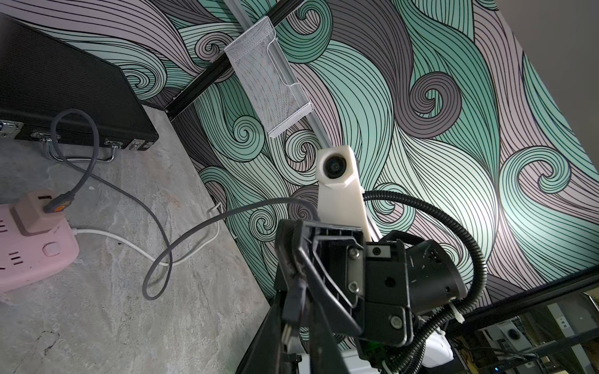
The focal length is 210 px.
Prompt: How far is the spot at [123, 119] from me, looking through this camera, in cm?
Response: 46 centimetres

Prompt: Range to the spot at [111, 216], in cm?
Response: 40 centimetres

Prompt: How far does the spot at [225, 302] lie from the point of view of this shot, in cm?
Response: 53 centimetres

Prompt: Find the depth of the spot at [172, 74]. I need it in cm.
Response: 65 centimetres

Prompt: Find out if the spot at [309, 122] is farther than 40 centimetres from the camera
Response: yes

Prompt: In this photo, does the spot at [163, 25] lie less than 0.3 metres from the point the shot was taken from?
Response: no

